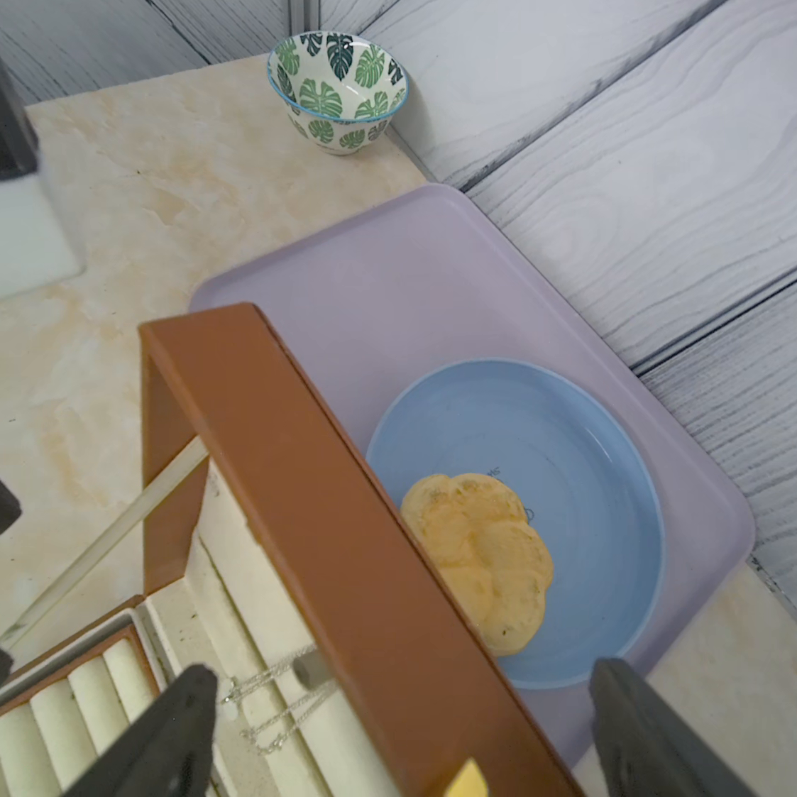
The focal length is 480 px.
Operator: how far are the fingertips from the blue plate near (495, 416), in m? Number only.
Robot: 0.259
Operator: Say whether the lilac tray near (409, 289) is less than 0.7 m from the pincer tips. Return a boolean.
Robot: true
